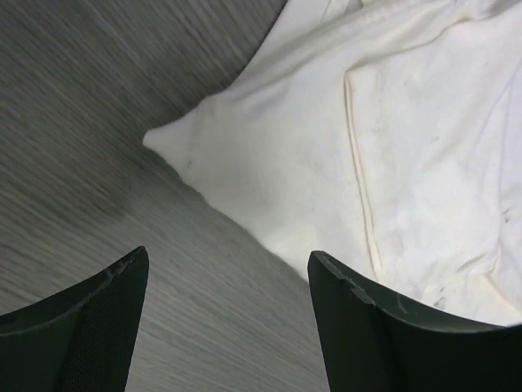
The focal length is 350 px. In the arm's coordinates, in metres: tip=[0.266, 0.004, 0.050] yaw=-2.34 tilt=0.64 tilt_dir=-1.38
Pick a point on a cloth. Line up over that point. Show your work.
Cloth: pixel (357, 142)
Going straight down, the gripper lands at: (202, 226)
Gap right in the picture ≈ 0.093 m
Gap up in the picture ≈ 0.039 m
Picture right, in the arm's axes = (cos(yaw), sin(yaw)) = (cos(-2.34), sin(-2.34)) = (-0.696, -0.718)
Picture up, in the arm's axes = (-sin(yaw), cos(yaw)) = (0.718, -0.696)
Move = gap right × picture right + gap up × picture up = 0.093 × (-0.696, -0.718) + 0.039 × (0.718, -0.696) = (-0.037, -0.094) m
New position = tip + move = (0.266, 0.004) + (-0.037, -0.094) = (0.229, -0.090) m
Distance to move = √((-0.037)² + (-0.094)²) = 0.101 m
Already lined up (within 0.02 m)? 0.101 ≥ 0.02, so no
